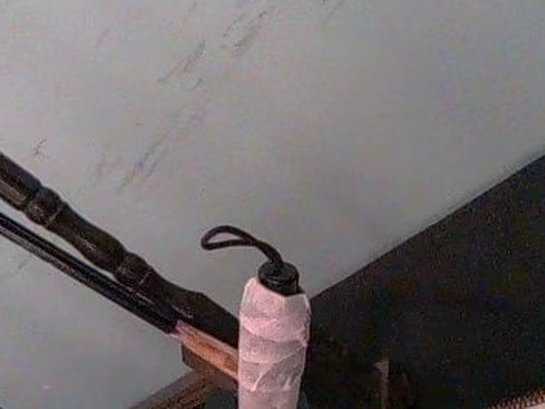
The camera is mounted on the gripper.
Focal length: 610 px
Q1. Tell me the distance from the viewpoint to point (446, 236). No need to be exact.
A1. 0.37 m.

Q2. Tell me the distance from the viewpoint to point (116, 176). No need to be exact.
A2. 0.41 m.

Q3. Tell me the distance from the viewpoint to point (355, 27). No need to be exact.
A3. 0.33 m.

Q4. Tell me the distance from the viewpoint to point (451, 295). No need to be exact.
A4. 0.33 m.

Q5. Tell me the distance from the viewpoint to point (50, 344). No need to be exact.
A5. 0.55 m.

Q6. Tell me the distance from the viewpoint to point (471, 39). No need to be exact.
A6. 0.32 m.

